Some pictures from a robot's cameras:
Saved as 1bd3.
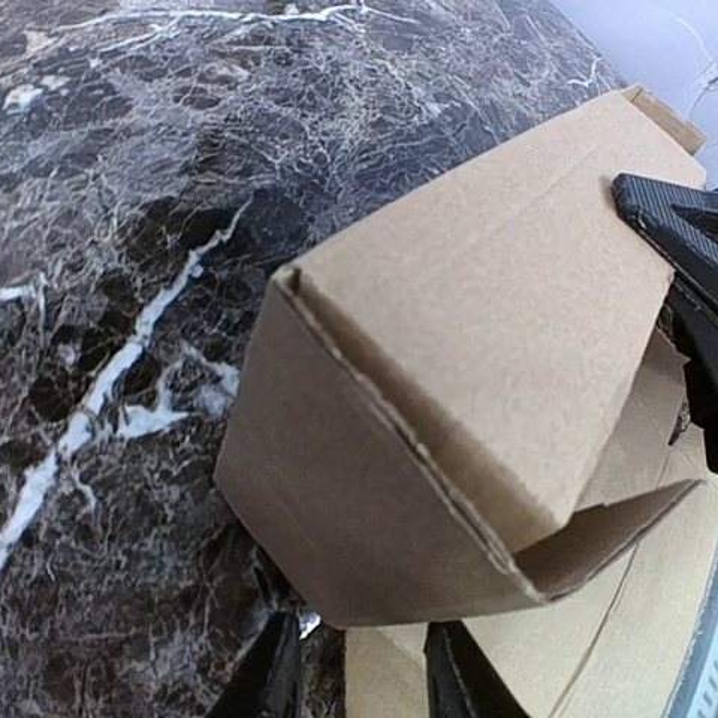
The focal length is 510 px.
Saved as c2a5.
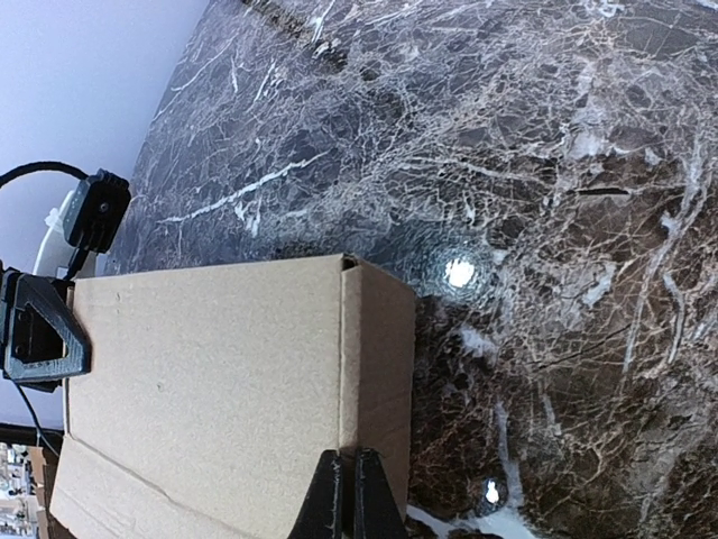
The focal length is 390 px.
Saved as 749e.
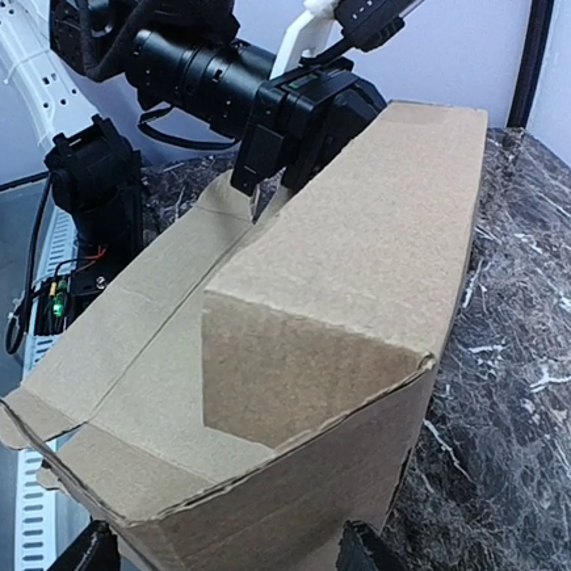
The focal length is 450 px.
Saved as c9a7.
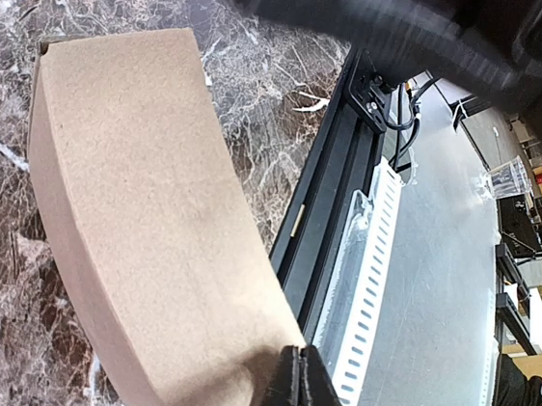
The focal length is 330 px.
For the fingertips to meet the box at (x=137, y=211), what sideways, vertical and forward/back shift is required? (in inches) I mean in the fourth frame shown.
left 1.7, up 1.9 and forward 0.2
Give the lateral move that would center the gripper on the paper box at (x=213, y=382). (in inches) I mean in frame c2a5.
left 1.7
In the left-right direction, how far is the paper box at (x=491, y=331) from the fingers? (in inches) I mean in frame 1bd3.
right 0.7
